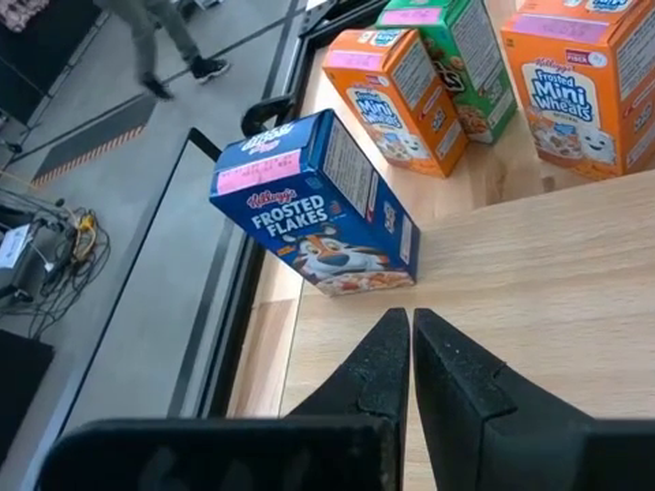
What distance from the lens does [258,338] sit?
404 mm

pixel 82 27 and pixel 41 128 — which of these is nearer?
pixel 41 128

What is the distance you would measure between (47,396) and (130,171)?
1.435 metres

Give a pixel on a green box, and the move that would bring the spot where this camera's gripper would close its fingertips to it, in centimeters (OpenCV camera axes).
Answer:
[455,62], offset (7.1, -15.2, 20.2)

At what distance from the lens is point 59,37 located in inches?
199.04

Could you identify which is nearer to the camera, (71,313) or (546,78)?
(546,78)

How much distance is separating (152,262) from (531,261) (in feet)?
7.410

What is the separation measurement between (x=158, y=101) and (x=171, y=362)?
7.330ft

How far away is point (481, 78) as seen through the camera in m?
0.323

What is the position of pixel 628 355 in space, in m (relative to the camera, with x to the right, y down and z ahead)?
(0.145, 0.053, 0.199)

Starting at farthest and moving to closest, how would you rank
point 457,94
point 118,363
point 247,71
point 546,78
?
point 247,71 → point 118,363 → point 457,94 → point 546,78

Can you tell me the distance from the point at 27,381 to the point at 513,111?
2.561 meters

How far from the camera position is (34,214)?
10.429 feet

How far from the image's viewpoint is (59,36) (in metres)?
5.056

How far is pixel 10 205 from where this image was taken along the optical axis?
3.342 m

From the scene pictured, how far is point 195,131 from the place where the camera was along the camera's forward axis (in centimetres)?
27.6

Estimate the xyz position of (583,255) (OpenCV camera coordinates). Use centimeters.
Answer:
(14.3, 0.6, 23.4)

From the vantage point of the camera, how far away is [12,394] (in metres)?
2.166
